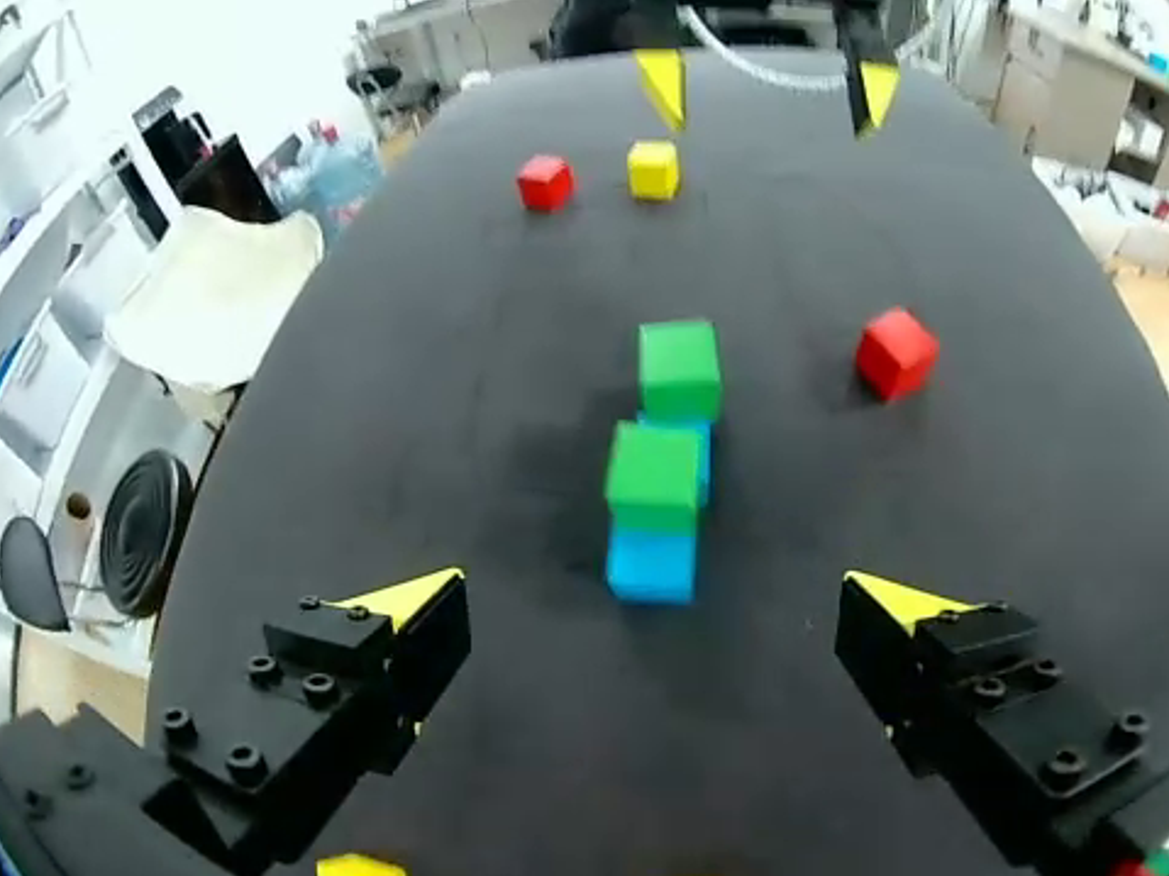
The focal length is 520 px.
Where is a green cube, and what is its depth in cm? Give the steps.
Pixel: (679, 355)
Edge pixels: (640, 370), (718, 370)
Size in pixels = 718 - 640 = 78 px
Actual size ≈ 3.1 cm
Distance = focal length * actual size / size in pixels = 520 * 3.1 / 78 = 20.7 cm
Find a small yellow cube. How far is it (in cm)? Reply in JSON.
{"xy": [652, 162], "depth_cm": 35.2}
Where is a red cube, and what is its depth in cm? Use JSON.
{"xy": [896, 355], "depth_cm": 22.9}
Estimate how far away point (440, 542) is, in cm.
22.9
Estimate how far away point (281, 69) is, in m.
1.575
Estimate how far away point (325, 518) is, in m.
0.240
